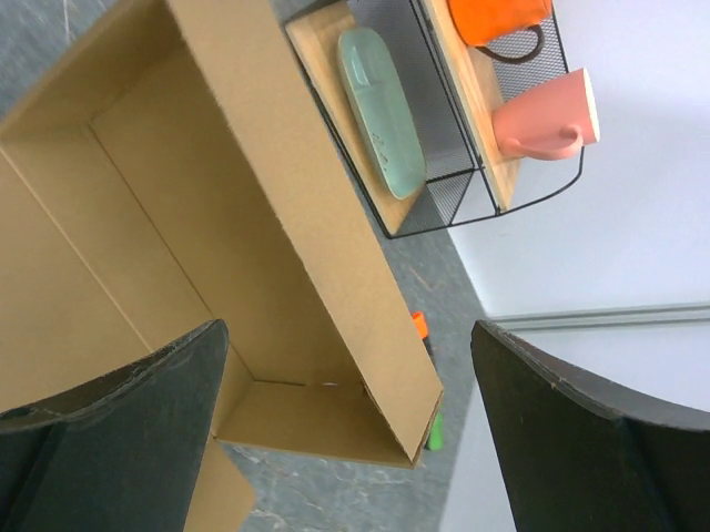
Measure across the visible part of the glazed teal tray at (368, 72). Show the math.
True size ≈ 21.9 cm
Edges: (352, 29), (411, 193)
Size in the image = √((411 − 352)² + (193 − 29)²) = 174 px
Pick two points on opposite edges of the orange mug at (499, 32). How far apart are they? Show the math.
True size ≈ 8.3 cm
Edges: (458, 32), (541, 32)
Size in the image = 541 − 458 = 83 px
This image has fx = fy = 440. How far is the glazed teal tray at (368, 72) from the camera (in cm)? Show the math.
Distance = focal length × true size ÷ size in the image = 440 × 21.9 ÷ 174 = 55.4 cm
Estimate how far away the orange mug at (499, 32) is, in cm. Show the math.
Distance = focal length × true size ÷ size in the image = 440 × 8.3 ÷ 83 = 44.0 cm
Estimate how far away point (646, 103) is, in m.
0.570
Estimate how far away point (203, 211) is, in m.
0.298
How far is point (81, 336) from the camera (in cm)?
27.7
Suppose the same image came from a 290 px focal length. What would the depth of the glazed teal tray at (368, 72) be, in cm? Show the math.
Distance = focal length × true size ÷ size in the image = 290 × 21.9 ÷ 174 = 36.5 cm
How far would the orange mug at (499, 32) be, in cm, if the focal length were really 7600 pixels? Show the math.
Distance = focal length × true size ÷ size in the image = 7600 × 8.3 ÷ 83 = 760.0 cm
